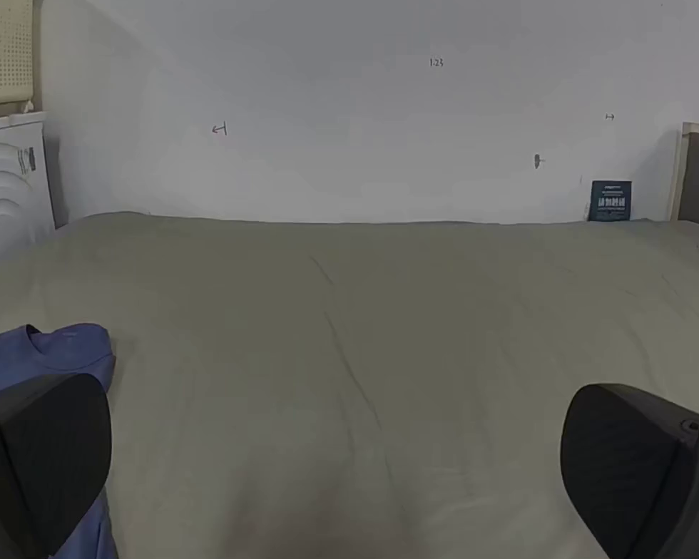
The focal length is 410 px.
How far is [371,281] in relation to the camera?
2.549 ft

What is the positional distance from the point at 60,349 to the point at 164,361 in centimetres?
16.3

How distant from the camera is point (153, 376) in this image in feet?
1.609

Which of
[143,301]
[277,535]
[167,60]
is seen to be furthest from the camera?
[167,60]

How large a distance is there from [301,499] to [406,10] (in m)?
1.146

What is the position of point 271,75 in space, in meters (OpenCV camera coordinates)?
(-0.225, -0.574, 1.030)

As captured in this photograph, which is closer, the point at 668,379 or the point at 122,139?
the point at 668,379

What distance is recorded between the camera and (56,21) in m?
0.923

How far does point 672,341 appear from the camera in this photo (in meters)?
0.528

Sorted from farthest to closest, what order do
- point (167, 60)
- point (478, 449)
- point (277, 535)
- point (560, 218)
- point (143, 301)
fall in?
point (560, 218) → point (167, 60) → point (143, 301) → point (478, 449) → point (277, 535)

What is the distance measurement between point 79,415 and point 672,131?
1636 millimetres

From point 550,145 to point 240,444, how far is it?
1172mm

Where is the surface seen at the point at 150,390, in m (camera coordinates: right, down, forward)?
(-0.247, 0.150, 0.467)

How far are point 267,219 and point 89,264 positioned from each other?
562mm

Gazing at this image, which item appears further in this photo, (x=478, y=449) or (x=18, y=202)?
(x=18, y=202)

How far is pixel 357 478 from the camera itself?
378 mm

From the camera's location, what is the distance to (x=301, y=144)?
3.654 feet

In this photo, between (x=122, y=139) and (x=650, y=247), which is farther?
(x=122, y=139)

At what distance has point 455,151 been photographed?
1.122 metres

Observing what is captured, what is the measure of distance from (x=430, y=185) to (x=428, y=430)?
0.868m

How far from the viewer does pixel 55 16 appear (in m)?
0.914

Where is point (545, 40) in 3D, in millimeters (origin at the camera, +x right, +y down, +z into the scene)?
(604, -686, 974)

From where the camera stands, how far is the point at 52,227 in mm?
1093
